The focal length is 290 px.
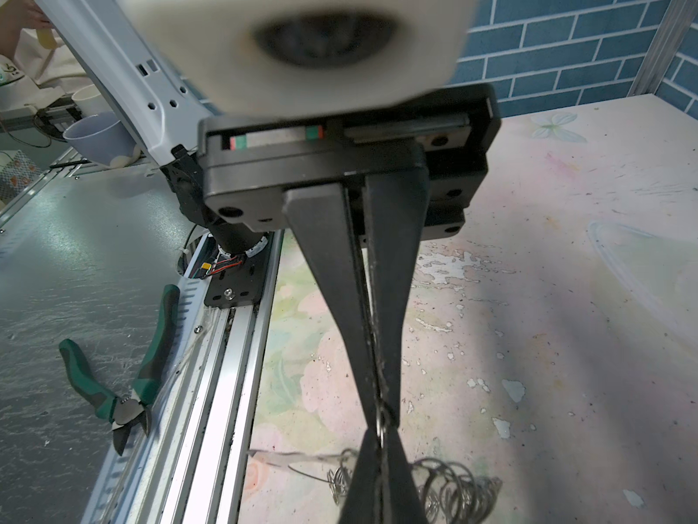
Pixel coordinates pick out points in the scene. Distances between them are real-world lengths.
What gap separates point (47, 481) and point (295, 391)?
235 millimetres

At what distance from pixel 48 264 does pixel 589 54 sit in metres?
1.01

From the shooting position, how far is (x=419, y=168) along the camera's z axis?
8.5 centimetres

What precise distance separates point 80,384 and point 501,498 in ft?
1.37

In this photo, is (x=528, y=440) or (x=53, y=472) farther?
(x=53, y=472)

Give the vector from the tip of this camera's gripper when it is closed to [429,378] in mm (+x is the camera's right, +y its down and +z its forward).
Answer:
(71, 53, 187)

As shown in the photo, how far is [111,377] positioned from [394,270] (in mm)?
402

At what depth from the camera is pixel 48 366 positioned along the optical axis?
0.38 meters

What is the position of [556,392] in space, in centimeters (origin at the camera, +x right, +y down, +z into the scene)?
(19.0, 11.1, 24.8)

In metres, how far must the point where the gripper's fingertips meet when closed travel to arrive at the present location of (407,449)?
0.19

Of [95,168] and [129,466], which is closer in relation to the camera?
[129,466]

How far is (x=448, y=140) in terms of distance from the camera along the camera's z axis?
94 mm

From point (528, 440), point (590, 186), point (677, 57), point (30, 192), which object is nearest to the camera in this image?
point (528, 440)

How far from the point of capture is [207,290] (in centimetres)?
40.3

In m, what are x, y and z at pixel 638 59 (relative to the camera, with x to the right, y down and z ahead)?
(0.571, -0.375, 0.543)

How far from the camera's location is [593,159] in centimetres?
44.0

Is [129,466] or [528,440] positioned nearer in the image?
[528,440]

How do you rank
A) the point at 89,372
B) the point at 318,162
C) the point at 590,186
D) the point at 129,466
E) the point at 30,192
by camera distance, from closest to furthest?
the point at 318,162, the point at 129,466, the point at 89,372, the point at 590,186, the point at 30,192

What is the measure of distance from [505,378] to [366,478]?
0.25 metres

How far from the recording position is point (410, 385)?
0.912ft

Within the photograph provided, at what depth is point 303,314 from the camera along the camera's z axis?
1.175 ft

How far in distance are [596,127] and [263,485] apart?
27.35 inches

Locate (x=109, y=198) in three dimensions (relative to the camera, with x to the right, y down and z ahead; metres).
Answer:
(-0.450, -0.112, 0.614)

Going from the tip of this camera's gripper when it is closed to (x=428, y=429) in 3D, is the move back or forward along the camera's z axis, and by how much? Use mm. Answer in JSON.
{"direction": "forward", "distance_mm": 159}

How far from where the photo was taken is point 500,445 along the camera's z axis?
232 mm

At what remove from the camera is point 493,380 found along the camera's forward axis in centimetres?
26.6

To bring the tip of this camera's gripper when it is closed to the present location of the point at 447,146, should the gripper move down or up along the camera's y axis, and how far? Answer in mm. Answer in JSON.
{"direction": "up", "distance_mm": 90}
